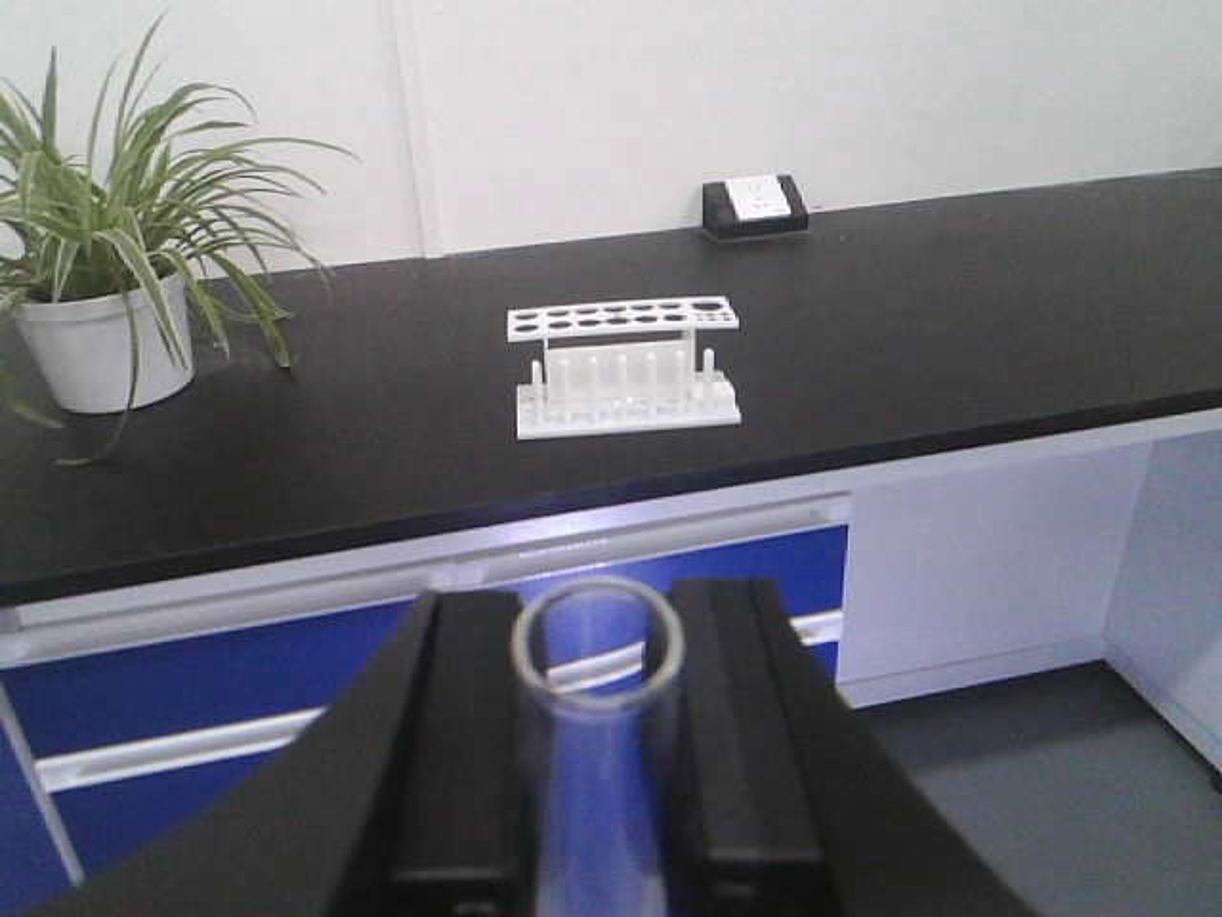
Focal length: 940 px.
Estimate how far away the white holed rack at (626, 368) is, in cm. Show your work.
Physical size: about 12.9 cm
Opposite edges: (621, 300), (631, 430)
Size in the image = sqrt((631 - 621)^2 + (430 - 300)^2) = 130 px
Distance = focal length * physical size / size in the image = 940 * 12.9 / 130 = 93.3 cm
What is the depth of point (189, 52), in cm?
123.9
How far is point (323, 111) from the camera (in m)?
1.304
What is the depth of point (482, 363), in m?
1.050
